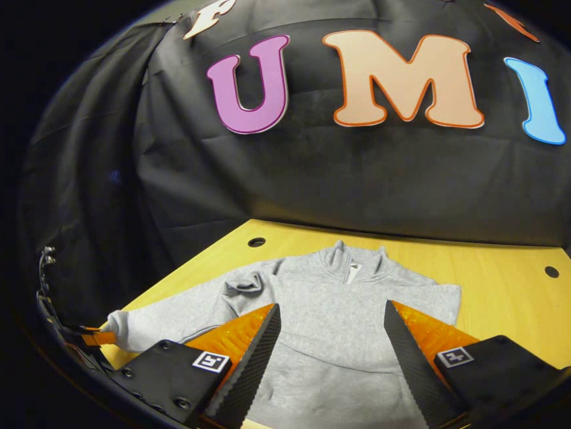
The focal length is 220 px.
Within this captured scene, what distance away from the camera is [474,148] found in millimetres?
298

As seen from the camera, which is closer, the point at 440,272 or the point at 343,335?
the point at 343,335

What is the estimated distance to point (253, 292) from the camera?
38.8 centimetres

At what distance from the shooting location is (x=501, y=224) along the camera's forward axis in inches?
11.98

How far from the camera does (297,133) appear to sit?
1.595ft

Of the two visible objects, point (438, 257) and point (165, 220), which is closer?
point (438, 257)

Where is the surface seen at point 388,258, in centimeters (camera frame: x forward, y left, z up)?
(41.9, -22.7, -11.2)

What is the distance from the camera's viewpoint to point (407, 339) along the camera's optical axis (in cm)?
7.8

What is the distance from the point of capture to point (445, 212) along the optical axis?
383 millimetres

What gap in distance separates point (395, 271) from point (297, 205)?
1.074ft

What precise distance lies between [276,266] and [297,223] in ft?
0.674

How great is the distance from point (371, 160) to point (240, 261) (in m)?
0.424

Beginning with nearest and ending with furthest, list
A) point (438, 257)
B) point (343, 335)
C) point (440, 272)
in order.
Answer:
point (343, 335), point (440, 272), point (438, 257)

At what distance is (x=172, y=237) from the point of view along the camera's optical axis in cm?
78.2

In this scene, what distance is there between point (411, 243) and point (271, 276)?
0.347 m

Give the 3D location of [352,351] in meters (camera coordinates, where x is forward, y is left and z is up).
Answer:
(0.213, -0.077, -0.205)

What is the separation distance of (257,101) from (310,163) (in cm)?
24.1

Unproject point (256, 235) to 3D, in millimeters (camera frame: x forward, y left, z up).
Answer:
(637, 90, -73)

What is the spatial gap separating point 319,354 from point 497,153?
0.569m

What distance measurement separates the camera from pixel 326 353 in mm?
220

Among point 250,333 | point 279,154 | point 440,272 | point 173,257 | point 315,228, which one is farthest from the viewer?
point 173,257

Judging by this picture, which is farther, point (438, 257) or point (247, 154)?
point (247, 154)

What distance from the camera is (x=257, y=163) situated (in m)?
0.581
